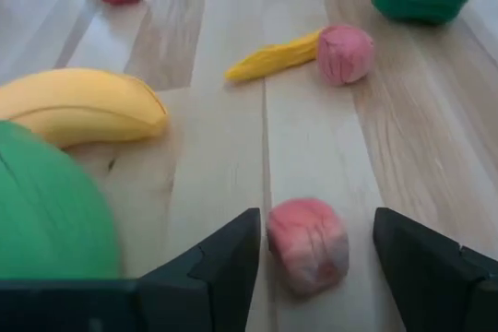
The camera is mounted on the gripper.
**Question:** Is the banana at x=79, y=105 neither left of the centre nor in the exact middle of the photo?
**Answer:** no

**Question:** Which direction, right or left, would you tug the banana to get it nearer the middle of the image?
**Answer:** right

